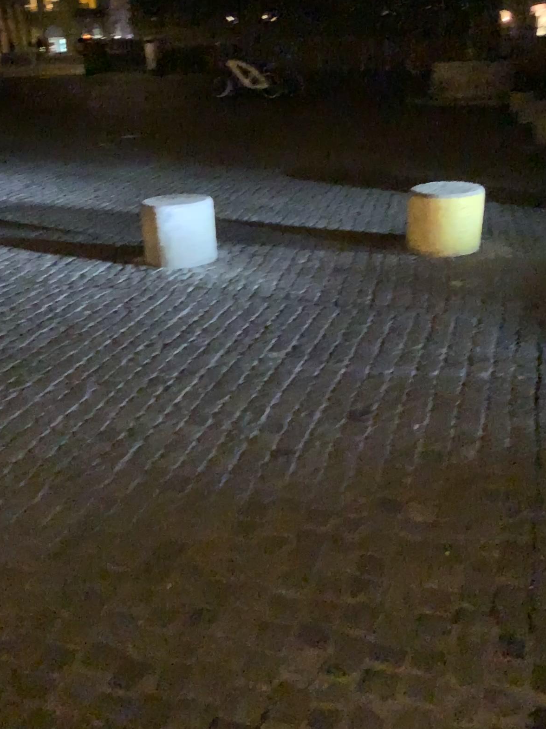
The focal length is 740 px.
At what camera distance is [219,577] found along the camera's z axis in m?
2.12

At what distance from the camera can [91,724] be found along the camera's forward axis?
5.54ft

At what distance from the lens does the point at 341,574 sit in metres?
2.11

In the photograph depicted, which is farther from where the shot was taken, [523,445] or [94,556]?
[523,445]

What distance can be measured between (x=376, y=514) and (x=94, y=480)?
98 cm

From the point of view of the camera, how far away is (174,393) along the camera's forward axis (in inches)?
126

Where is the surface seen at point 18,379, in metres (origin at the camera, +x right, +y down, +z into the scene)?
(-1.17, 0.07, 3.38)

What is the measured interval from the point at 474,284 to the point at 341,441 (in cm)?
224

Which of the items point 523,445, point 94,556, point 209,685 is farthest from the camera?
point 523,445

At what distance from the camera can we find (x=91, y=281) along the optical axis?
4.87 m

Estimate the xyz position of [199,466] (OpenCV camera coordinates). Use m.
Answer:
(-0.27, 0.36, 2.66)

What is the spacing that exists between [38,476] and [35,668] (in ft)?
2.92

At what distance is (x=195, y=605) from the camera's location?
2.02 m

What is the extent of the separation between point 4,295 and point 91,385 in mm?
1633

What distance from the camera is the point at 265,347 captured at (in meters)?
3.67

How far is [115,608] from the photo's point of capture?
201 centimetres

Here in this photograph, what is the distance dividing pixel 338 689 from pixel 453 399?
1583mm

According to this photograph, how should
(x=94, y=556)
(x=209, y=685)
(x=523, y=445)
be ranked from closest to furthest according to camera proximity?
(x=209, y=685)
(x=94, y=556)
(x=523, y=445)

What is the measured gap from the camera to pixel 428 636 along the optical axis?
189 cm

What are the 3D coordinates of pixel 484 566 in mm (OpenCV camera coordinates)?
(603, 577, 2125)

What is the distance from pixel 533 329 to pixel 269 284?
5.47 feet
